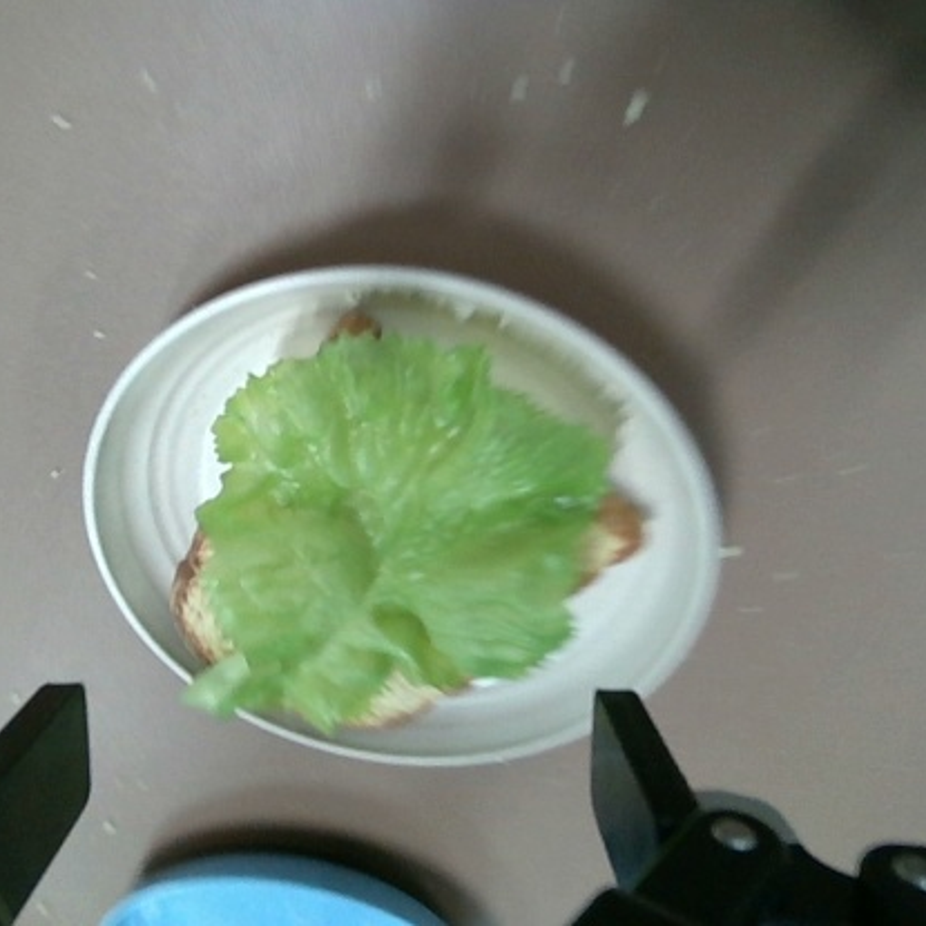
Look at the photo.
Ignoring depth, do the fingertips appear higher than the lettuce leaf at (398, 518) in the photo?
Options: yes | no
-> no
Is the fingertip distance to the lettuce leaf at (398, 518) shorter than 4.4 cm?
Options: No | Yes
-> No
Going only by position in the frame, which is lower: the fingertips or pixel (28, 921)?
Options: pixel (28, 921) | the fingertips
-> pixel (28, 921)
